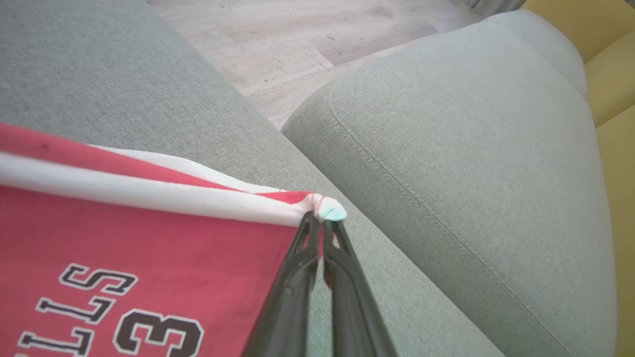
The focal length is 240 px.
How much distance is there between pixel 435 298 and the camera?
0.203m

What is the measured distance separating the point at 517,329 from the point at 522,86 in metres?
0.539

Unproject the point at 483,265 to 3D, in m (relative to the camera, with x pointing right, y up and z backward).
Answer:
(0.194, -0.078, -0.281)

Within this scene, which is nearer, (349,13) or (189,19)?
(189,19)

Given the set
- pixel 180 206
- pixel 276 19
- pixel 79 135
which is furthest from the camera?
pixel 276 19

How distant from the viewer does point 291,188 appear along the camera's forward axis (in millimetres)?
191

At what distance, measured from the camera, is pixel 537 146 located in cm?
40.5

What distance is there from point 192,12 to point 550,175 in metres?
1.106

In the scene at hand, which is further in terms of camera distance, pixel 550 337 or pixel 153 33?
pixel 550 337

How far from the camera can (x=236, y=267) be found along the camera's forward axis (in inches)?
4.44

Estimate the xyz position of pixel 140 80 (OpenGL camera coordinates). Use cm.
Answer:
(-13.7, 9.2, -18.4)

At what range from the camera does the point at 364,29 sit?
4.018 ft

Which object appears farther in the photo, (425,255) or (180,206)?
(425,255)

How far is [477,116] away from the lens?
0.378 metres

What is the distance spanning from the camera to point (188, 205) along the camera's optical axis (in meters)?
0.104

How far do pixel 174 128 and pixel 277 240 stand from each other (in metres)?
0.122

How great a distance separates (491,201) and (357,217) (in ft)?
0.657

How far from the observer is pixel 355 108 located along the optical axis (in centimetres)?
31.6

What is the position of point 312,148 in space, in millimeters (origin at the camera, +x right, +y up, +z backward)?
(-8, 67, -325)

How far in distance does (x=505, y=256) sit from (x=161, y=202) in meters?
0.344

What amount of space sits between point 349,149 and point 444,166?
121 millimetres

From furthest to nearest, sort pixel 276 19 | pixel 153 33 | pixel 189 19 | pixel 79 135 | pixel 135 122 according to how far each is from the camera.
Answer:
pixel 276 19 > pixel 189 19 > pixel 153 33 > pixel 135 122 > pixel 79 135

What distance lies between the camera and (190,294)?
106 millimetres
